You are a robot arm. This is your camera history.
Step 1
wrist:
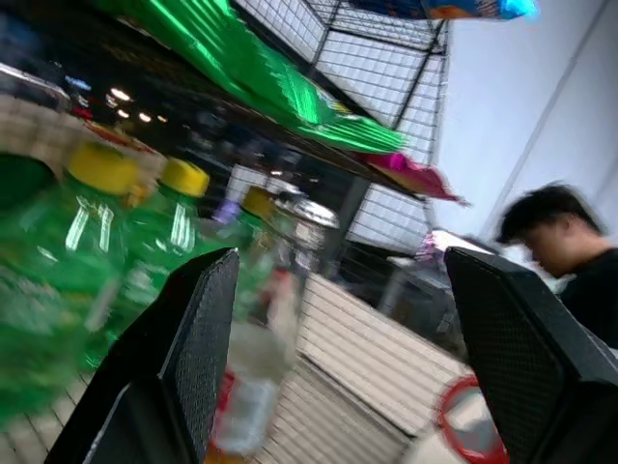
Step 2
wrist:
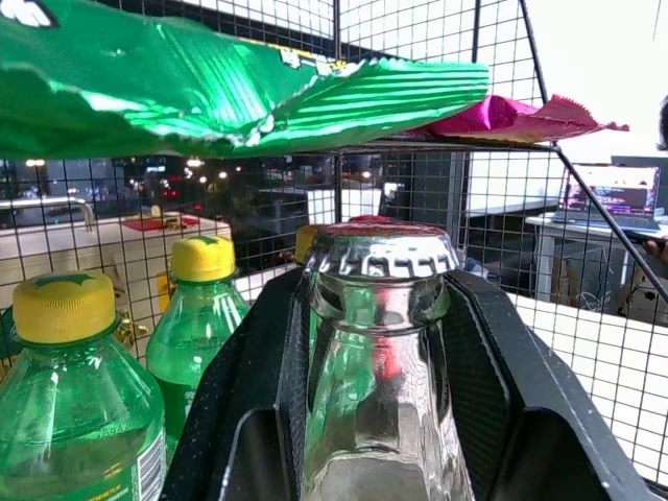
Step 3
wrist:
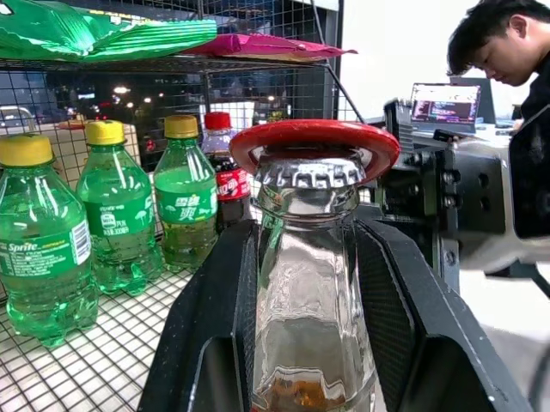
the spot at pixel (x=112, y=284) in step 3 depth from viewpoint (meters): 0.32
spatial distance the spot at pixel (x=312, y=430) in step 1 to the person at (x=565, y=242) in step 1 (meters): 0.88
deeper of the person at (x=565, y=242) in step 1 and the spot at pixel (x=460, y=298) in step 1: person at (x=565, y=242) in step 1
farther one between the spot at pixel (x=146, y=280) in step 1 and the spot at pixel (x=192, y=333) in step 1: spot at pixel (x=146, y=280) in step 1
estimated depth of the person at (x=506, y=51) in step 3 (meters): 0.87
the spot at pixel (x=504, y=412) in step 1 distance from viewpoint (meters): 0.07
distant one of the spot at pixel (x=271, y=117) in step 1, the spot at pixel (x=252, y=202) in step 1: spot at pixel (x=252, y=202) in step 1
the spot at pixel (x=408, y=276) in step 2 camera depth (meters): 0.08
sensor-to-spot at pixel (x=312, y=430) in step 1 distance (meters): 0.31
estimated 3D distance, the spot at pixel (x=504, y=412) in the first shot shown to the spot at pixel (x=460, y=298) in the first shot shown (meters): 0.03
